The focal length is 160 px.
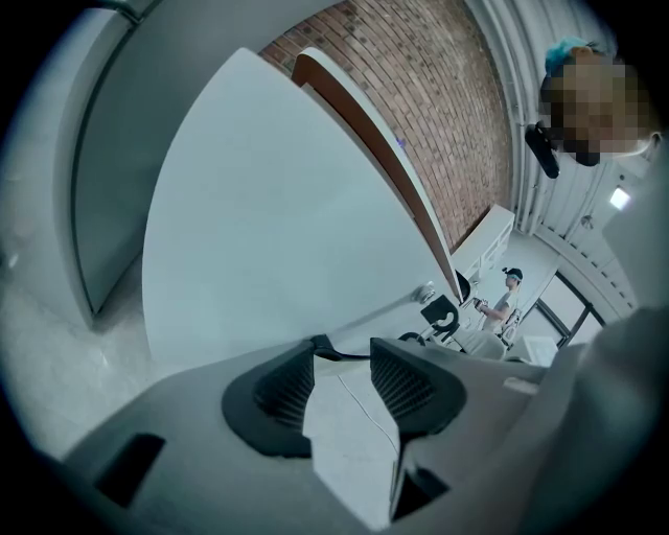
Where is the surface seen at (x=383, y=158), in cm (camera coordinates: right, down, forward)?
(6.2, -16.0, 20.6)

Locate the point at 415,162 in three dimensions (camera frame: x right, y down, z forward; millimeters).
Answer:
(438, -607, 789)

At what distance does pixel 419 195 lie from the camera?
0.721ft

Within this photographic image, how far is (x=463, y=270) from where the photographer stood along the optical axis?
135.7 cm

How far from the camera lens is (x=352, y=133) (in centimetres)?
18.6

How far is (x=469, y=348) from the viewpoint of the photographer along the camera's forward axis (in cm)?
91.3

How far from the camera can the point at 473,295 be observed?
159.2 cm

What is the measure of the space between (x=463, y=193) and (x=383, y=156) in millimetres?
1415

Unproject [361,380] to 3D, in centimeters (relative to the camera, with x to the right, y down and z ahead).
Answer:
(10.8, 67.0, 76.5)

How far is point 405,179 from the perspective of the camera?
8.27 inches

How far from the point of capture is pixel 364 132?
0.563ft

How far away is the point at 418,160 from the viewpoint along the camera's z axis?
785mm

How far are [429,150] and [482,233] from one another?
117.9cm

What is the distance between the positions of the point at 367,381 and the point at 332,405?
32.6 cm

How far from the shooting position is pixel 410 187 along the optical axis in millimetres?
222
